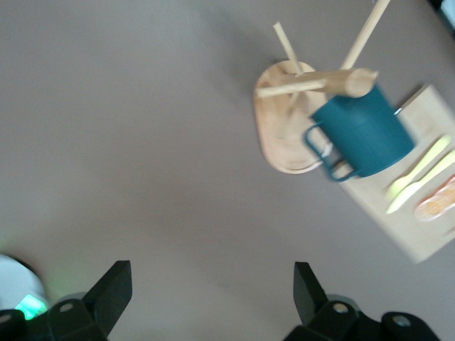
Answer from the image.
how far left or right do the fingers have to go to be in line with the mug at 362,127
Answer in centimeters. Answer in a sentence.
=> For the fingers to line up with the mug at 362,127, the hand should shift 14.6 cm to the right.
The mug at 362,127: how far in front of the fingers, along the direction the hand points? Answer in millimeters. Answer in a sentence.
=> Ignoring sideways offset, the mug at 362,127 is ahead of the fingertips along the tool axis by 126 mm.
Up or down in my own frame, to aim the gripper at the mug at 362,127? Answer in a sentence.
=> For pointing at the mug at 362,127, the required vertical shift in the tool frame is up.
